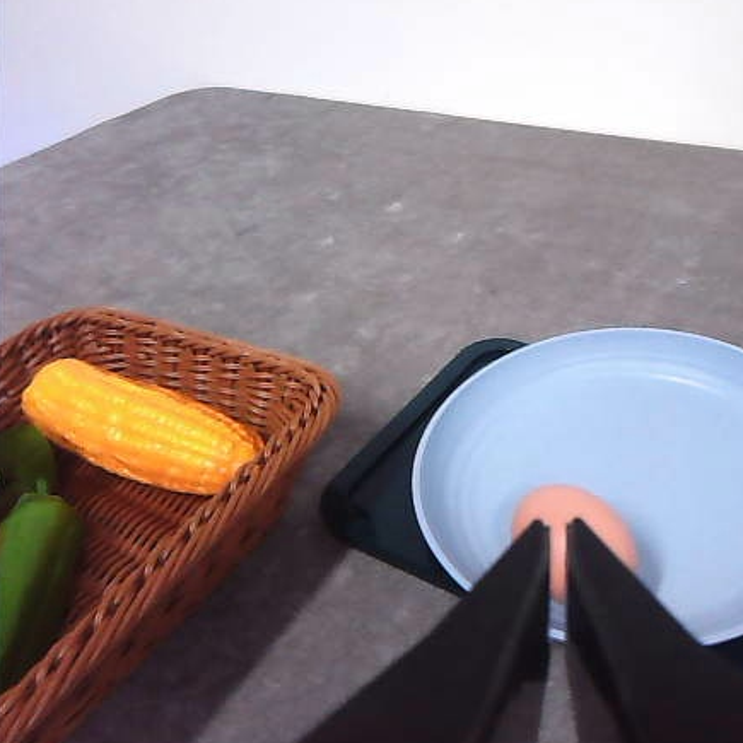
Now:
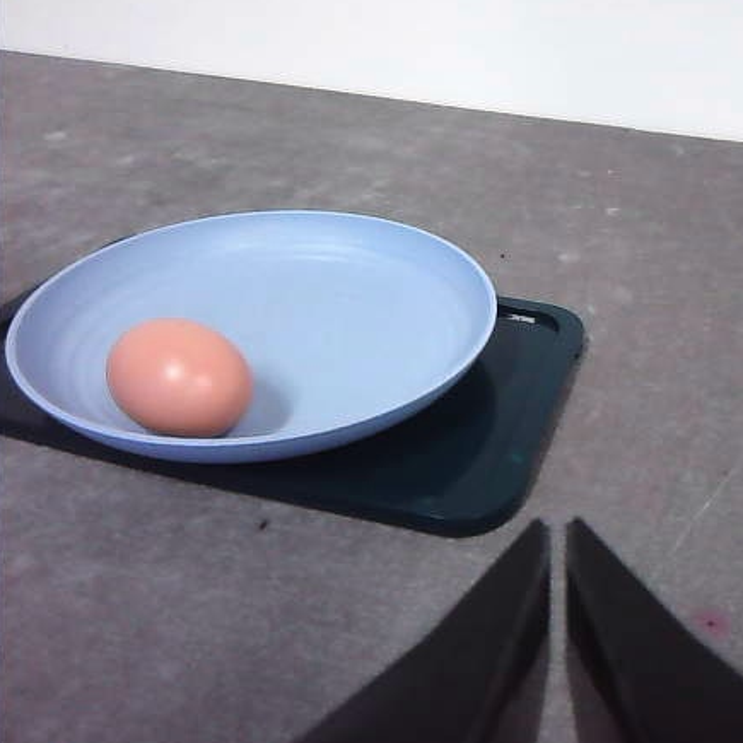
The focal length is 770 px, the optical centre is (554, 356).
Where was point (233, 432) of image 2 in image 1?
hidden
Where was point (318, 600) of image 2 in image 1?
out of view
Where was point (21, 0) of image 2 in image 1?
[349, 56]
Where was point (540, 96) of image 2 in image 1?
out of view
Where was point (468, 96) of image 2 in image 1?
out of view
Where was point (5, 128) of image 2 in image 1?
[352, 199]
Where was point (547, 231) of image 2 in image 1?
out of view
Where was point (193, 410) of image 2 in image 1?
hidden
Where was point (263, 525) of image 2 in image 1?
hidden
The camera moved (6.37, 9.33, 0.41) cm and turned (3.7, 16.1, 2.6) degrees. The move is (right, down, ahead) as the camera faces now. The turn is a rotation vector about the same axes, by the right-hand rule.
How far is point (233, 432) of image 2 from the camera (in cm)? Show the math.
In image 1: hidden, so can't triangulate
Depth ≈ 30.8 cm
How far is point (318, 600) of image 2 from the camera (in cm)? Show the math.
In image 1: out of view, so can't triangulate
Depth ≈ 25.4 cm
